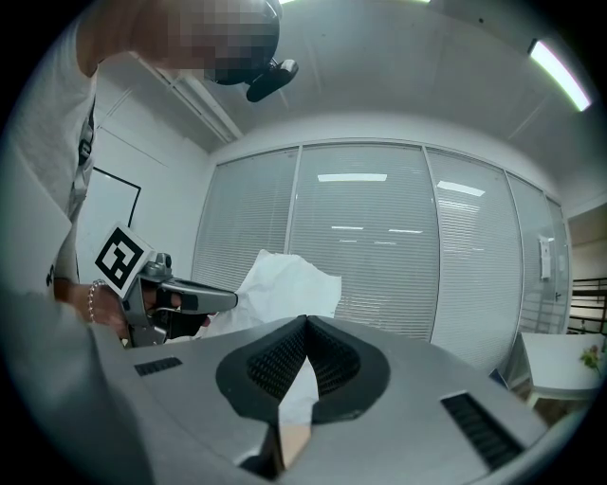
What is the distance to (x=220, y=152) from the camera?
1.59 m

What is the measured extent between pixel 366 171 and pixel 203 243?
175.3 cm

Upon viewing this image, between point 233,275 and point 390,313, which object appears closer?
point 390,313

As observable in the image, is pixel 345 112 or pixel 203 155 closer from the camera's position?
pixel 345 112

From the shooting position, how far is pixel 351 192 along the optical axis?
1036 millimetres

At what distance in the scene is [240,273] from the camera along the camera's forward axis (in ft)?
3.90

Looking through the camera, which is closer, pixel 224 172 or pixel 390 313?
pixel 390 313

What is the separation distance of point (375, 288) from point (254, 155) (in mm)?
1692

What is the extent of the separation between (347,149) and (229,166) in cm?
134.3

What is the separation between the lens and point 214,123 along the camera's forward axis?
4.012 ft

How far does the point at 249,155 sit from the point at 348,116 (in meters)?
1.14

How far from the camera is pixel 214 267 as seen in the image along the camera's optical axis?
1.28m

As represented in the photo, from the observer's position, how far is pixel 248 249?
1.20 metres

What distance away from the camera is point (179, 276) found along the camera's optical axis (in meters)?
1.36

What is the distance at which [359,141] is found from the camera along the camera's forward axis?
1.08 m

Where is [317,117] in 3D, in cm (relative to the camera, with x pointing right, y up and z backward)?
(13.2, 136.0, -126.7)

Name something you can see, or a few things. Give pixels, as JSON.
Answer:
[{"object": "paper", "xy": [285, 284]}]

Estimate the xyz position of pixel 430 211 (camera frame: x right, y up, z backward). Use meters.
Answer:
(0.922, 0.228, -0.848)
